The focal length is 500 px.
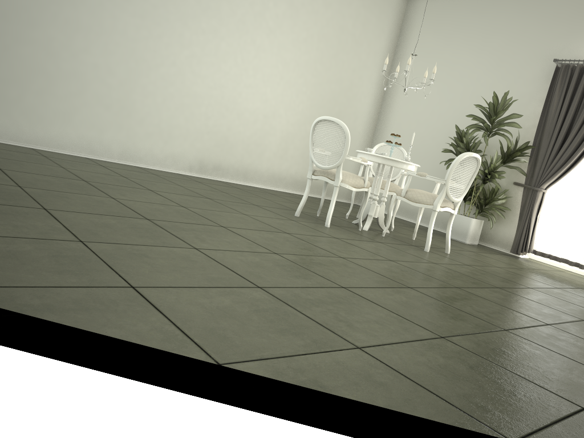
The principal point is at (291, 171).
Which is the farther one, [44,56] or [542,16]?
[542,16]

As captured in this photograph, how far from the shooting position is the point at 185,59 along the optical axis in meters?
6.38

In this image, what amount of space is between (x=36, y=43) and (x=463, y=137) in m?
5.20

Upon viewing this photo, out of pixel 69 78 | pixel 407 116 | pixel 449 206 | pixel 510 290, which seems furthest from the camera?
pixel 407 116

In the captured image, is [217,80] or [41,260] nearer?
[41,260]

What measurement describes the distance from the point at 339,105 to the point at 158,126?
126 inches

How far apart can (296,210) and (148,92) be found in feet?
7.65

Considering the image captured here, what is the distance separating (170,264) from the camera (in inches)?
91.4

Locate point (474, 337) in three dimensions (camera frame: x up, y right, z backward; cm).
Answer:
(-78, 86, -236)

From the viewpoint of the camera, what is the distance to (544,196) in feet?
21.2

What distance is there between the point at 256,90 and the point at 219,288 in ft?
17.4

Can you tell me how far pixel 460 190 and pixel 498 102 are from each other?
1938mm

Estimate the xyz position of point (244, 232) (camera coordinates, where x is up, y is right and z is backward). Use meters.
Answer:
(-0.43, -0.34, -3.58)

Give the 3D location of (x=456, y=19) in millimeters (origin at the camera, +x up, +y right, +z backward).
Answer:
(2439, 2645, -8095)

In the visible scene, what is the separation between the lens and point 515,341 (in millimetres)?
2461

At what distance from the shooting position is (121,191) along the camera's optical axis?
4000mm

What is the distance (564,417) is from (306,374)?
0.90 m

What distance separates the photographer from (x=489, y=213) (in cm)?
719

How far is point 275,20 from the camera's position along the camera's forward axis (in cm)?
715

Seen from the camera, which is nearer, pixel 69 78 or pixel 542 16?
pixel 69 78

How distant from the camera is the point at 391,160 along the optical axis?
5.33 meters

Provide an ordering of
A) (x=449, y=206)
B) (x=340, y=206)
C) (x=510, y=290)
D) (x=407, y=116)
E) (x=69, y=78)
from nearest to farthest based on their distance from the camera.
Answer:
(x=510, y=290)
(x=449, y=206)
(x=69, y=78)
(x=340, y=206)
(x=407, y=116)

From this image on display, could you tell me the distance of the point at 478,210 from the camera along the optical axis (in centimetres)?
679
